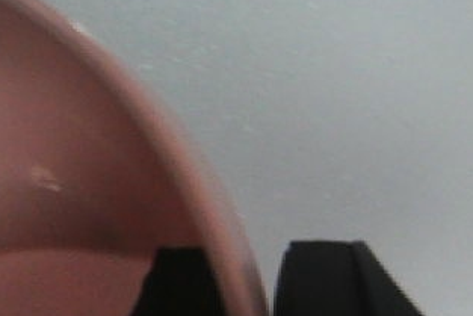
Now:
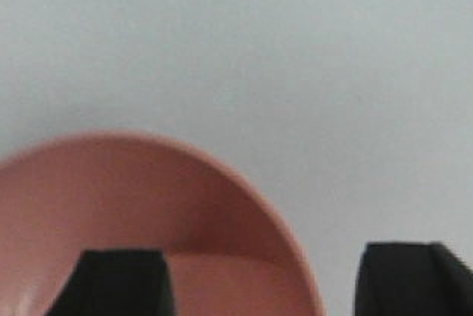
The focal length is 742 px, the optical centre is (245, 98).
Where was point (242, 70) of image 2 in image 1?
[280, 108]
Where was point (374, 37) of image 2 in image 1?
[421, 60]
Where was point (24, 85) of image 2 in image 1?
hidden
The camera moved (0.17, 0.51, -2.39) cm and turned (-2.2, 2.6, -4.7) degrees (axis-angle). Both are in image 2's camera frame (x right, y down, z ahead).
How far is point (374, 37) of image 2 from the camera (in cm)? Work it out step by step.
Match in image 1: (421, 60)
Lens distortion: small
Without the rotation = (421, 60) rotated by (2.2, -2.6, 4.7) degrees = (390, 45)
Shift in x = 390 - 374 = 16 px
Pixels from centre = 390 - 245 = 145 px
Depth = (focal length * move right - pixels from centre * move ahead) / shift = (742 * 0.17 - 145 * (-2.39)) / 16 = (126.14 - (-346.55)) / 16 = 472.69 / 16 = 29.5 cm
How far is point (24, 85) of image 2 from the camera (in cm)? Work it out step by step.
Match in image 1: hidden, so can't triangulate
Depth ~ 29.1 cm
